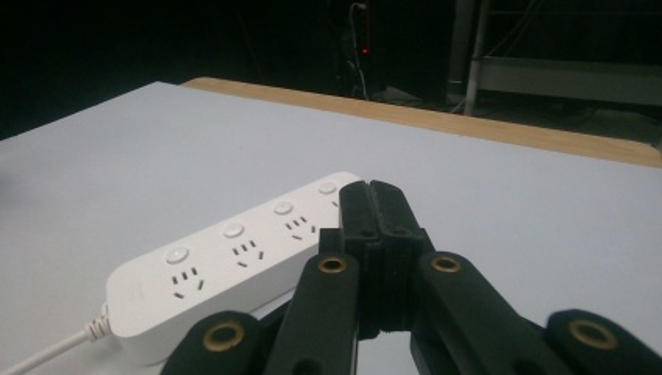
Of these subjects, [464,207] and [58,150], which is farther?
[58,150]

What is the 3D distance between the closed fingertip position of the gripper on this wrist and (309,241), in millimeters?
138

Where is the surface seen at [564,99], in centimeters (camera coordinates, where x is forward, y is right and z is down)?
(172.4, 119.7, -45.0)

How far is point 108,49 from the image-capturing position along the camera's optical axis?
0.896m

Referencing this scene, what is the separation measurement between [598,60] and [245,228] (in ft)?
6.830

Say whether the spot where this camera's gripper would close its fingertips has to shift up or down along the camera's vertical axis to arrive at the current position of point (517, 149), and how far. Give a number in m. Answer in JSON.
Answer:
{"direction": "up", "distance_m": 0.050}

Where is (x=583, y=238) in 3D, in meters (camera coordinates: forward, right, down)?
(0.272, 0.204, 0.041)

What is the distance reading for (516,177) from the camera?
13.62 inches

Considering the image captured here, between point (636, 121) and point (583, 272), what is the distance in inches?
80.34

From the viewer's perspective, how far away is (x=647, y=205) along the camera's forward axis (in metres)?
0.298

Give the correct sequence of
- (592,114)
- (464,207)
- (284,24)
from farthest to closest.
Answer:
1. (592,114)
2. (284,24)
3. (464,207)

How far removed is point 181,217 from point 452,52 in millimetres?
1898

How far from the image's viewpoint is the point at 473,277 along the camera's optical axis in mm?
66

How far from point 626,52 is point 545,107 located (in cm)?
38.4

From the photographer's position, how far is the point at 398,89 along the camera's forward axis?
221.7cm

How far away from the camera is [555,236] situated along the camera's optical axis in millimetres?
276

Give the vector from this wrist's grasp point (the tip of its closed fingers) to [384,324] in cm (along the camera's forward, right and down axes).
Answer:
(-3.3, 0.4, 2.6)

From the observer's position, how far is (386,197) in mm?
95

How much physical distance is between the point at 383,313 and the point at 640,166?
409 millimetres

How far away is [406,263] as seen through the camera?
7.7 cm

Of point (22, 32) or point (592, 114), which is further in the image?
point (592, 114)

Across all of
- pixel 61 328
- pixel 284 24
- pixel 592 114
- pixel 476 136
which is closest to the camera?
pixel 61 328

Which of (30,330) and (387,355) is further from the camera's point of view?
(30,330)

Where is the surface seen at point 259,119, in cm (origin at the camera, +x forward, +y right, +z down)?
(50.4, -10.5, -10.0)

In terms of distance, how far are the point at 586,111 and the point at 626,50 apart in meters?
0.304

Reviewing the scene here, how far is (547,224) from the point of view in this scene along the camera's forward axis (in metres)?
0.288

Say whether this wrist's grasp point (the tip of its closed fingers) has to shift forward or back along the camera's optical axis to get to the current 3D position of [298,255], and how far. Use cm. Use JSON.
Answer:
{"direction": "forward", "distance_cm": 12.6}
